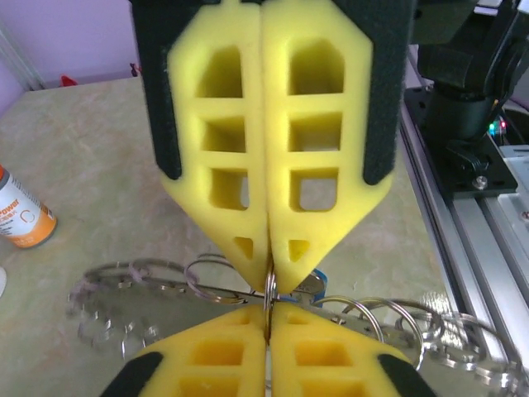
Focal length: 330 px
> Right or left: which way to slide the gripper toward the orange-and-white plastic pill bottle at [28, 223]?
The lateral correction needed for the orange-and-white plastic pill bottle at [28, 223] is to the left.
> By how much should the gripper move forward to bring its tips level with the orange-and-white plastic pill bottle at [28, 223]?
The gripper's remaining advance to be level with the orange-and-white plastic pill bottle at [28, 223] is 22.9 cm.
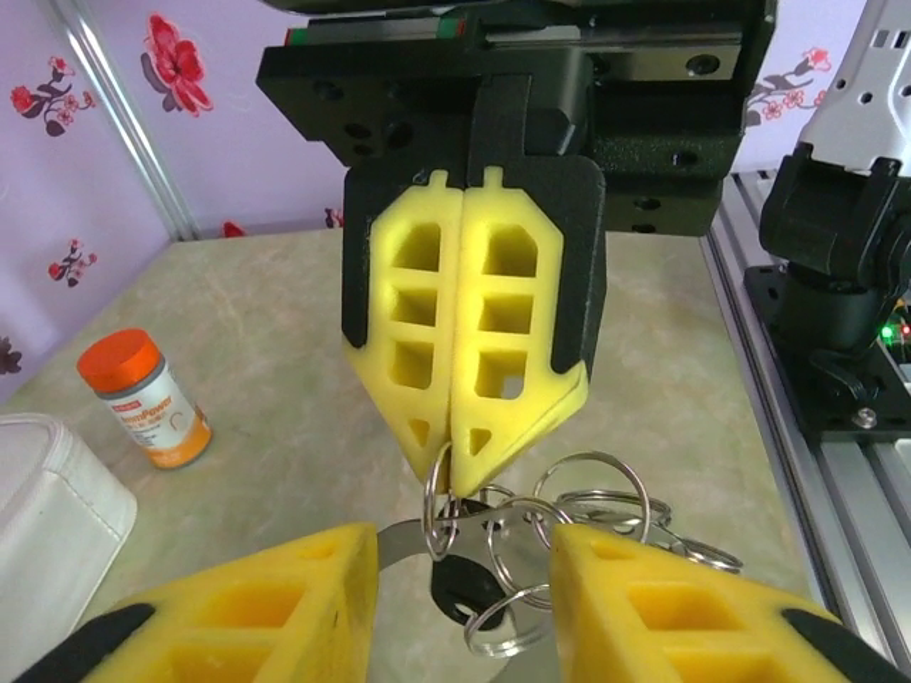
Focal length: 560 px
> Right or left: which way to slide the gripper toward the orange-capped pill bottle at [121, 366]?
The lateral correction needed for the orange-capped pill bottle at [121, 366] is to the left.
> By how much should the gripper move forward to bring its tips level with the orange-capped pill bottle at [121, 366]?
The gripper's remaining advance to be level with the orange-capped pill bottle at [121, 366] is 25.8 cm.
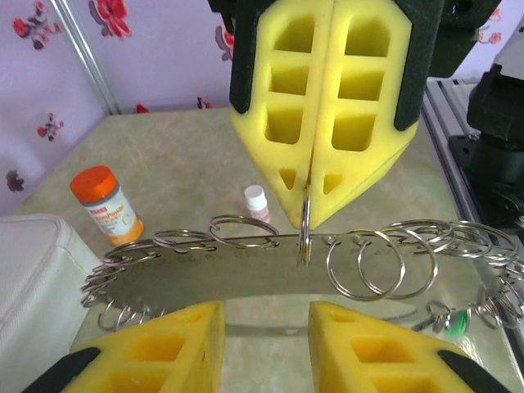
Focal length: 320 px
> Right or left: which way to slide the gripper toward the pill bottle at [95, 187]?
The lateral correction needed for the pill bottle at [95, 187] is to the left.
> By how much should the gripper move forward to bring its tips level with the pill bottle at [95, 187]?
The gripper's remaining advance to be level with the pill bottle at [95, 187] is 26.8 cm.
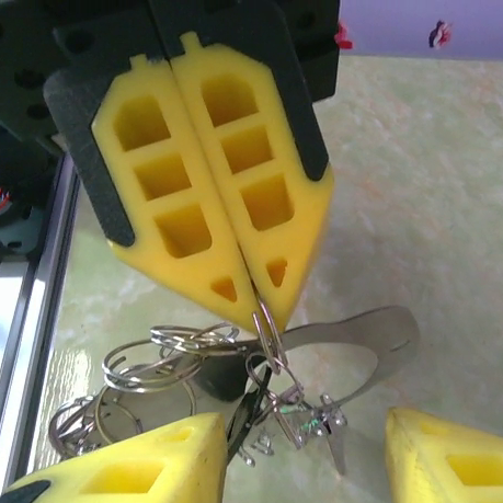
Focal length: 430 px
> Right or left: which way to slide the gripper toward the metal strip at [13, 446]?
The lateral correction needed for the metal strip at [13, 446] is to the left.
> By how much should the gripper move forward to bring its tips level with the metal strip at [13, 446]?
The gripper's remaining advance to be level with the metal strip at [13, 446] is 13.1 cm.
